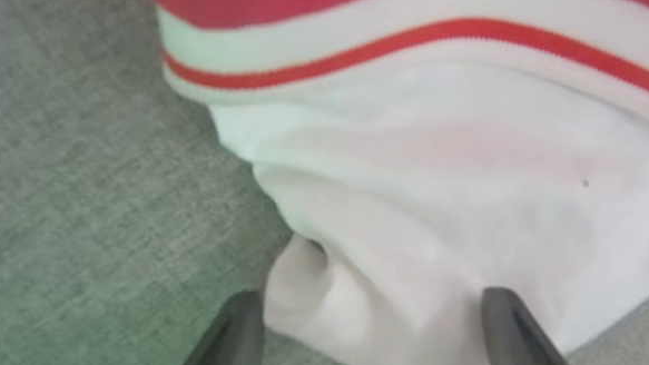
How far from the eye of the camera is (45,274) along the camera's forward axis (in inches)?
4.21

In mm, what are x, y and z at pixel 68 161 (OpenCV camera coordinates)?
(-48, -4, 107)

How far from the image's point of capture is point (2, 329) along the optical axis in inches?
4.13

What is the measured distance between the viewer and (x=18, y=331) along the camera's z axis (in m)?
0.106

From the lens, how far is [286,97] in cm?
9.5

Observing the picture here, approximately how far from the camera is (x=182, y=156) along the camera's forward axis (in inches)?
4.42

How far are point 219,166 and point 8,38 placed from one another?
43 millimetres

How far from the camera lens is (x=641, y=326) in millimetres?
166

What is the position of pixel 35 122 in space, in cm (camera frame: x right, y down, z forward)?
(-5.2, -1.1, 10.5)

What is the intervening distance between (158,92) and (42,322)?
4.9 centimetres

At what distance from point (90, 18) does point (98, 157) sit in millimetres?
26

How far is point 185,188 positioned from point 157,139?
1.1cm

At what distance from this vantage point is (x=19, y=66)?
104 millimetres

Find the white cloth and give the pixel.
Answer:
(473,197)

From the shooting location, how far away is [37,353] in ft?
0.351
